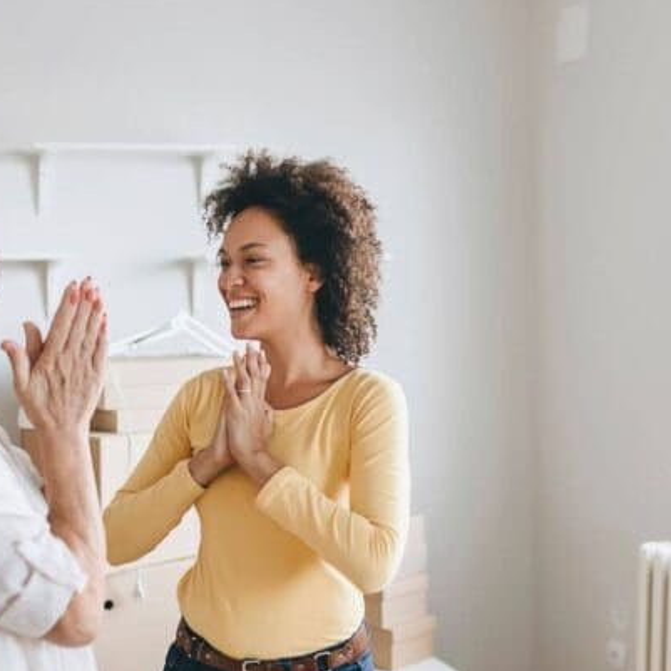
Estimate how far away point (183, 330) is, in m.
3.359
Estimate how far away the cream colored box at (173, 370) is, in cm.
309.4
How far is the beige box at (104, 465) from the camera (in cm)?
296.5
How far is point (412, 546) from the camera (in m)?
3.387
